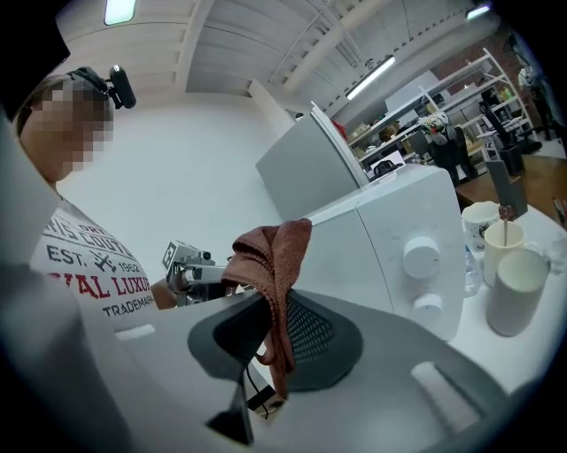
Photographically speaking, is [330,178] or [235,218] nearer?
[330,178]

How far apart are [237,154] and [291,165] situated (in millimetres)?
555

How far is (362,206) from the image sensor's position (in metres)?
0.133

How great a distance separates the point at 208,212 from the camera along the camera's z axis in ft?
2.526

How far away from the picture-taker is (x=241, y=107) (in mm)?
1249

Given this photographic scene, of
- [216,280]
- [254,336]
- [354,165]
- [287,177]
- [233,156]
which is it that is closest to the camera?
[254,336]

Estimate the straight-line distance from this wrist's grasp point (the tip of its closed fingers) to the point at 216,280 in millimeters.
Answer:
139

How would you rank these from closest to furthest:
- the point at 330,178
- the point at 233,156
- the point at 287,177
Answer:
the point at 330,178 → the point at 287,177 → the point at 233,156

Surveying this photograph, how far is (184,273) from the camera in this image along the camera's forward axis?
207mm

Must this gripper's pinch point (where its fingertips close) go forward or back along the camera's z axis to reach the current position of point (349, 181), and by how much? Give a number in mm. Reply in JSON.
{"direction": "forward", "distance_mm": 501}

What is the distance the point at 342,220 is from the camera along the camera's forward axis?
15.4 centimetres

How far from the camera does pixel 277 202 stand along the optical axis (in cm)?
90.7

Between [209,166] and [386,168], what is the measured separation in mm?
2046

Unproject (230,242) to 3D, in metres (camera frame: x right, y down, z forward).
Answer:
(-0.316, 0.116, 0.787)

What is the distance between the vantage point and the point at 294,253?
10.4 centimetres

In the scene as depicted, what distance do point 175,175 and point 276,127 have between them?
3.988 ft

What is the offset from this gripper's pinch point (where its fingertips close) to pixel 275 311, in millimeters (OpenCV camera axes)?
(2, 15, -13)

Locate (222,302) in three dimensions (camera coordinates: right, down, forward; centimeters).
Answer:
(-4.0, 5.3, 7.9)

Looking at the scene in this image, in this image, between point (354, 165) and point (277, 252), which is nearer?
point (277, 252)

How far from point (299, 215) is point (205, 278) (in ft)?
2.309

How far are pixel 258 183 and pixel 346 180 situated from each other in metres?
0.673

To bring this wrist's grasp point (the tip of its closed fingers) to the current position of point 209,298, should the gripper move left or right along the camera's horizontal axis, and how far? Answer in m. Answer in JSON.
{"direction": "left", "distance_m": 0.131}

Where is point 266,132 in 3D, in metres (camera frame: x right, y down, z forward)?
(-0.178, -1.019, 1.308)

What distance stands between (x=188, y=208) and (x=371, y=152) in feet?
10.747

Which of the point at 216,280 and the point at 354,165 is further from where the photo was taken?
the point at 354,165

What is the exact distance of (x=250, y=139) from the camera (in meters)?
1.146

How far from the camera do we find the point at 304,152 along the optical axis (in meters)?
0.691
